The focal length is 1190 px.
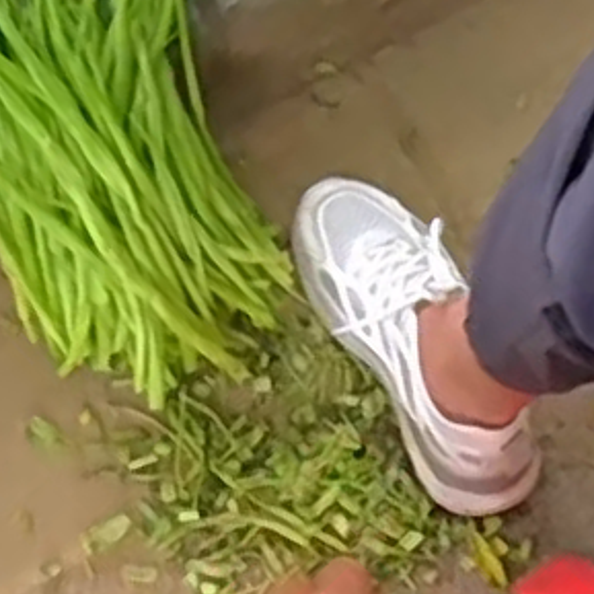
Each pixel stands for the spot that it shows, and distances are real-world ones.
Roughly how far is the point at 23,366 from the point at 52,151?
0.200m

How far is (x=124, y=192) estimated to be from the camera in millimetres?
697

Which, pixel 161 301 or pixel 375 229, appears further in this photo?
pixel 375 229

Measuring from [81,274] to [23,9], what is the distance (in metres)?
0.162

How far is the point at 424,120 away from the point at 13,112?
12.98 inches

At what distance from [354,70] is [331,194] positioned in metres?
0.117

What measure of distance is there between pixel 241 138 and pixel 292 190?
0.176 ft

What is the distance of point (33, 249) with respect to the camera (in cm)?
73.6

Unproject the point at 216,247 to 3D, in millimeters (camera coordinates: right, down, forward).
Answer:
(-51, -31, 743)

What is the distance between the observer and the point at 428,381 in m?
0.737

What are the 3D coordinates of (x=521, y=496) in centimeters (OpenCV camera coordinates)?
(14.3, 12.8, 77.7)

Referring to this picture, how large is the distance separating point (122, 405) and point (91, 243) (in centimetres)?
15.4

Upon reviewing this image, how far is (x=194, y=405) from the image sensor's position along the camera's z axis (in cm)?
81.5

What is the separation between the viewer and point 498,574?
0.789m

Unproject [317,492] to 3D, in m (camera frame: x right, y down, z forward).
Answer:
(0.013, 0.131, 0.798)

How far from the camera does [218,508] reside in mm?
797

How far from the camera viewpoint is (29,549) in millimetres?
786

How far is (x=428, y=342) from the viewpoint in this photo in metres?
0.733

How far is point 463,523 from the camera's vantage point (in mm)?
797
